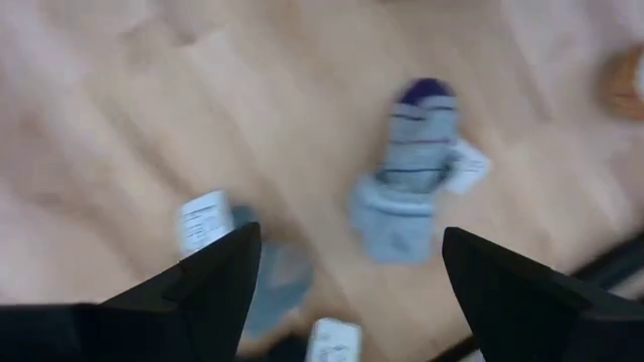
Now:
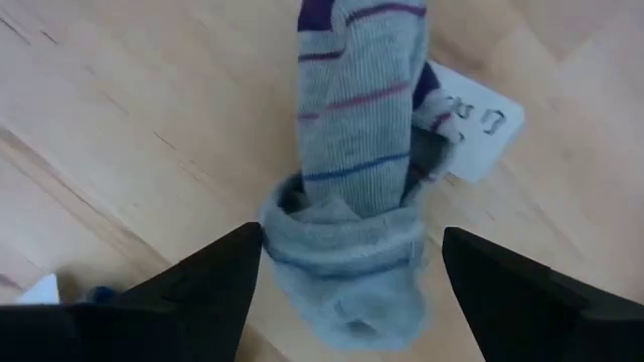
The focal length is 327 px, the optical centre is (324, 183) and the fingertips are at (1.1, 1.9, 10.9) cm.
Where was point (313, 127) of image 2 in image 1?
[401, 148]
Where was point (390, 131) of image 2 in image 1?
[435, 158]
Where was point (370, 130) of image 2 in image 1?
[427, 155]
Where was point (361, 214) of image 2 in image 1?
[413, 190]
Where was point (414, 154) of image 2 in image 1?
[442, 171]
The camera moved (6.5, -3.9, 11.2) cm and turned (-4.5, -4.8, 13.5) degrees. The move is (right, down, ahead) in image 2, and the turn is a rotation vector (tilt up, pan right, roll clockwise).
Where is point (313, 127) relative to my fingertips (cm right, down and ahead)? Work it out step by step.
In image 1: (401, 148)
Lens distortion: small
With the camera's turn undone = (401, 148) rotated by (4.5, 4.8, -13.5) degrees = (418, 100)
Parallax in x = 418 - 313 = 105 px
Pixels from centre = 418 - 324 = 94 px
Depth = (focal length × move right - pixels from centre × move ahead) / parallax = (327 × 6.5 - 94 × 11.2) / 105 = (2125.5 - 1052.8) / 105 = 1072.7 / 105 = 10.2 cm
Right of the camera = (x - centre x) × depth / focal length = (313 - 324) × 10.2 / 327 = -0.3 cm
Down from the camera = (y - centre y) × depth / focal length = (127 - 183) × 10.2 / 327 = -1.7 cm
From the fingertips = (right, down, depth) - fingertips = (-0.3, -1.7, 10.2) - (1.1, 1.9, 10.9) = (-1.4, -3.6, -0.7) cm
If I closed now, would that point be between the fingertips? no
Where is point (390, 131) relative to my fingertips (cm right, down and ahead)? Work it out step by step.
In image 1: (435, 158)
Lens distortion: small
With the camera's turn undone = (435, 158) rotated by (4.5, 4.8, -13.5) degrees = (455, 101)
Parallax in x = 455 - 390 = 65 px
Pixels from centre = 455 - 324 = 131 px
Depth = (focal length × move right - pixels from centre × move ahead) / parallax = (327 × 6.5 - 131 × 11.2) / 65 = (2125.5 - 1467.2) / 65 = 658.3 / 65 = 10.1 cm
Right of the camera = (x - centre x) × depth / focal length = (390 - 324) × 10.1 / 327 = 2.0 cm
Down from the camera = (y - centre y) × depth / focal length = (131 - 183) × 10.1 / 327 = -1.6 cm
From the fingertips = (right, down, depth) - fingertips = (2.0, -1.6, 10.1) - (1.1, 1.9, 10.9) = (0.9, -3.5, -0.8) cm
If I closed now, would that point be between the fingertips? no
